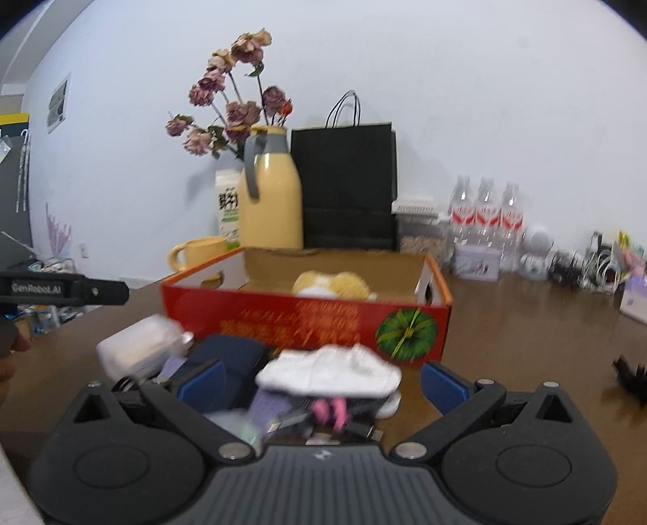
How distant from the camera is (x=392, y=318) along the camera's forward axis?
0.893 ft

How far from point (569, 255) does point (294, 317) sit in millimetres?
675

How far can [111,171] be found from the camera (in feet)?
3.366

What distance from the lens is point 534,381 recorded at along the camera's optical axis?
0.245 metres

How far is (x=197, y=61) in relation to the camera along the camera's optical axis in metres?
0.747

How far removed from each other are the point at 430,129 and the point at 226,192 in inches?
20.79

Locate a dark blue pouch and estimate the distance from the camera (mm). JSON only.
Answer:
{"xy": [230, 355], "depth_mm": 255}

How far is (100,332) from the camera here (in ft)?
1.153

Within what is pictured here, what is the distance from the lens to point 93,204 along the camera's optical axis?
1.133m

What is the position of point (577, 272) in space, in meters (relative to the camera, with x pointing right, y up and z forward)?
(0.603, 0.045, 0.527)

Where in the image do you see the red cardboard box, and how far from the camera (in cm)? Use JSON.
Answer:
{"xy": [305, 323], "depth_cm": 29.4}

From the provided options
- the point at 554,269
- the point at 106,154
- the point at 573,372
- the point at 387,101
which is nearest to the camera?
the point at 573,372

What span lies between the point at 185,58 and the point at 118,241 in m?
0.846

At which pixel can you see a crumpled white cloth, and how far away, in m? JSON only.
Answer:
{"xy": [330, 371], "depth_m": 0.234}

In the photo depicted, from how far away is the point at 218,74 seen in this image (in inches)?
20.08

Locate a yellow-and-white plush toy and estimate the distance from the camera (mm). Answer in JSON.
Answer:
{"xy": [332, 284], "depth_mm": 377}

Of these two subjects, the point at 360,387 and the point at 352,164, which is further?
the point at 352,164

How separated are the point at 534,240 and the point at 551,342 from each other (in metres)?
0.375

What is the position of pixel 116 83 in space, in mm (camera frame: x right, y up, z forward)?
(-951, 956, 871)

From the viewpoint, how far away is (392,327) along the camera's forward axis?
27.5cm

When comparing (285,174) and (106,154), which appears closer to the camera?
(285,174)
